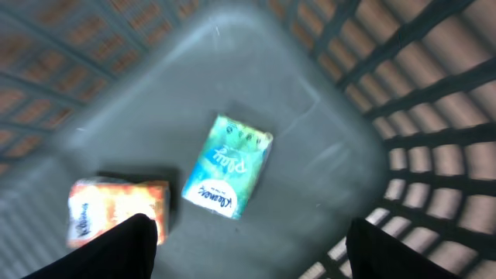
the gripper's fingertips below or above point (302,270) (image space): Above.
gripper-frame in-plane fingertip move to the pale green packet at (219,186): Left: 2.3 centimeters, down: 5.1 centimeters.
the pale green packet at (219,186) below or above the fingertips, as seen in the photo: Above.
